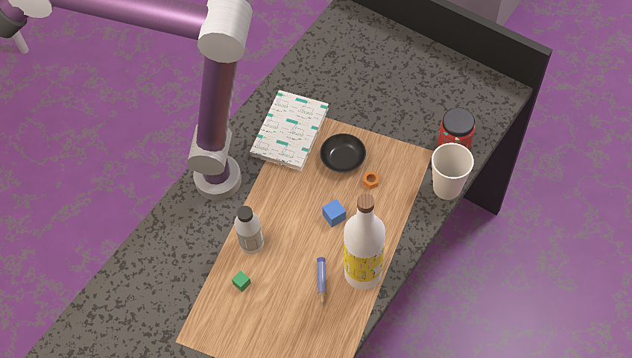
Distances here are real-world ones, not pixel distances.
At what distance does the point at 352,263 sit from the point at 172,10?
0.575 meters

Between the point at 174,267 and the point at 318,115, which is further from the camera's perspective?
the point at 318,115

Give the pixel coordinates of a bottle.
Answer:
[364,245]

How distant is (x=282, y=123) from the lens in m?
1.872

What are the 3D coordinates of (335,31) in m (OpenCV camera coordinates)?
(0.046, -0.354, 2.024)

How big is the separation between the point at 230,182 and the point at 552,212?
109.6 centimetres

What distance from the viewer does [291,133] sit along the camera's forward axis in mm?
1857

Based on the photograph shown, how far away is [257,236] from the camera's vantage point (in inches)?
66.24

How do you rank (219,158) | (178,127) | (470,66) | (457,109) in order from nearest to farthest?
1. (219,158)
2. (457,109)
3. (470,66)
4. (178,127)

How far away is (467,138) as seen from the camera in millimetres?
1770

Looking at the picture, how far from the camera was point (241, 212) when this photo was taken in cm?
162.9

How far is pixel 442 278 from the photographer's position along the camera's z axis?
2353mm

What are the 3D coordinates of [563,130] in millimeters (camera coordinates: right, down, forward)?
(761, -150, 2586)

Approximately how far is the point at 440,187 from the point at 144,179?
1.121 meters

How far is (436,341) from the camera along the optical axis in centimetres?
226.2

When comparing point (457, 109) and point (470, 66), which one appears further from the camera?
point (470, 66)

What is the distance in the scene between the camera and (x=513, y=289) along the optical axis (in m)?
2.330

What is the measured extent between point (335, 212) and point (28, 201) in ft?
3.931
